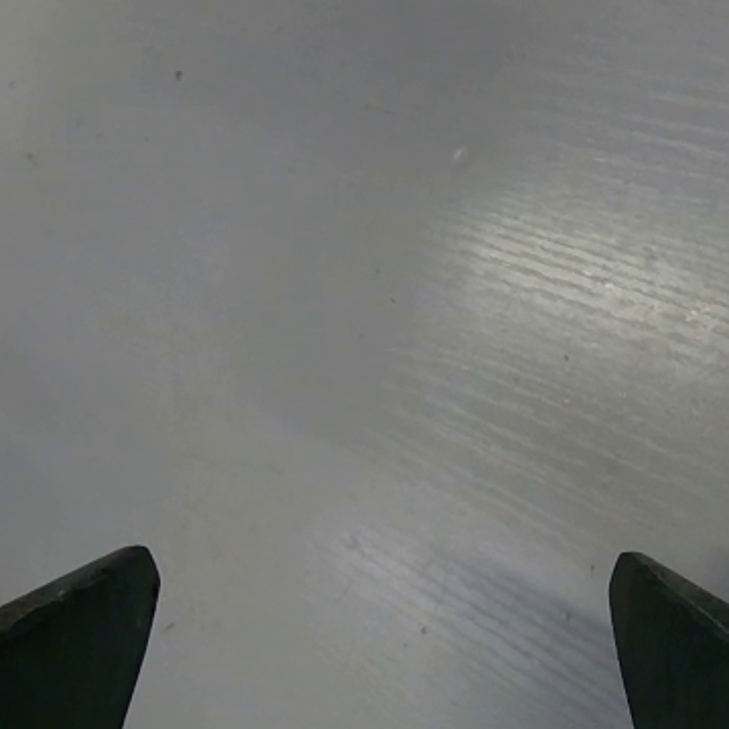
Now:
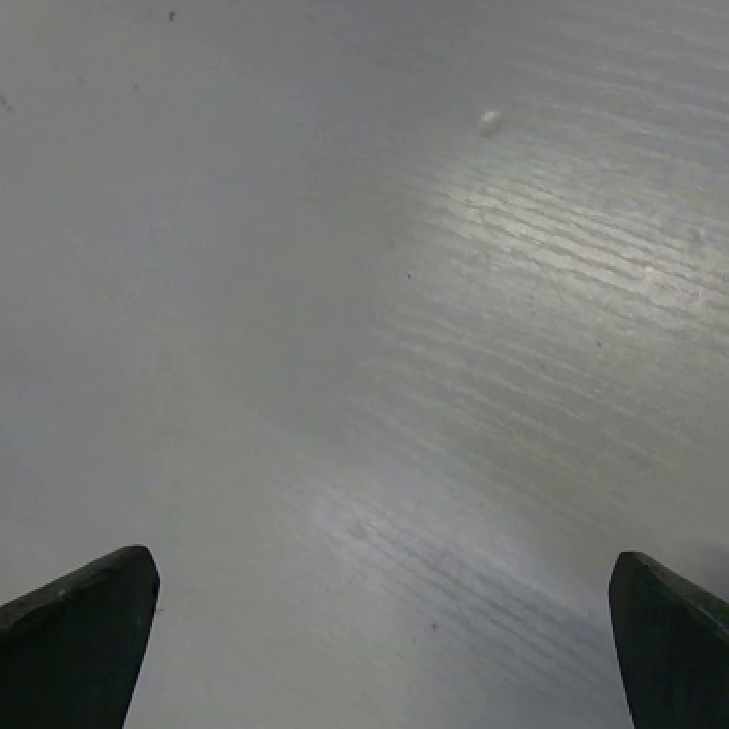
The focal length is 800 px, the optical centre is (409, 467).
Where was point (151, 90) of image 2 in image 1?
[160, 141]
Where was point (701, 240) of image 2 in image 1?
[655, 257]
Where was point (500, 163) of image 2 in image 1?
[471, 194]
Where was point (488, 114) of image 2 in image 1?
[458, 152]
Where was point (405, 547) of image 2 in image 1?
[394, 555]
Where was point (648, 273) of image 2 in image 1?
[608, 289]
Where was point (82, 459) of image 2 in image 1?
[100, 484]
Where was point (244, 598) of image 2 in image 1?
[248, 609]
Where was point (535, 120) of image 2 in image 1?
[501, 154]
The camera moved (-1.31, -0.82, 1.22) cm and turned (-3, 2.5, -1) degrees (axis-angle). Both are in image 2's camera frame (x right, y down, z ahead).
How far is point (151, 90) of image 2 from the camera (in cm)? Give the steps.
In image 1: (160, 141)
Lens distortion: small
Corrected for the turn = (160, 141) rotated by (3, -2.5, 1) degrees = (121, 81)
Disparity in x = 121 - 151 = -30 px
Pixels from centre = 121 - 409 = -288 px
Depth = (focal length * move right - pixels from centre * move ahead) / disparity = (800 * (-1.31) - (-288) * 1.22) / (-30) = (-1048 - (-351.36)) / (-30) = -696.64 / (-30) = 23.2 cm
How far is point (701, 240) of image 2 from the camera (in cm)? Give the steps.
In image 1: (655, 257)
Lens distortion: small
Corrected for the turn = (655, 257) rotated by (3, -2.5, 1) degrees = (625, 219)
Disparity in x = 625 - 701 = -76 px
Pixels from centre = 625 - 409 = 216 px
Depth = (focal length * move right - pixels from centre * move ahead) / disparity = (800 * (-1.31) - 216 * 1.22) / (-76) = (-1048 - 263.52) / (-76) = -1311.52 / (-76) = 17.3 cm
